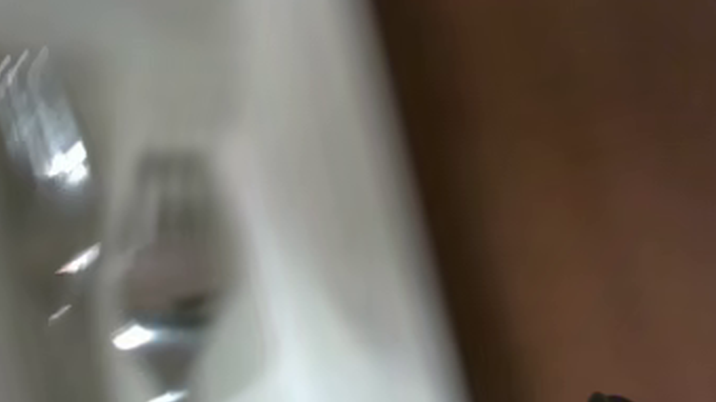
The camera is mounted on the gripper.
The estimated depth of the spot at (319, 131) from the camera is 0.18 m.
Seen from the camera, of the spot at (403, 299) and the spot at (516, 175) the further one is the spot at (516, 175).
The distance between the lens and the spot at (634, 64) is 0.27 m.
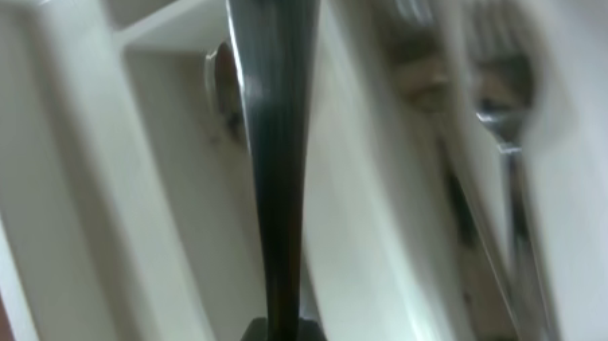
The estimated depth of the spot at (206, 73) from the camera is 0.24 m.
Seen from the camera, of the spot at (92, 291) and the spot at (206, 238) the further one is the spot at (92, 291).
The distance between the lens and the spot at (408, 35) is 0.22 m.
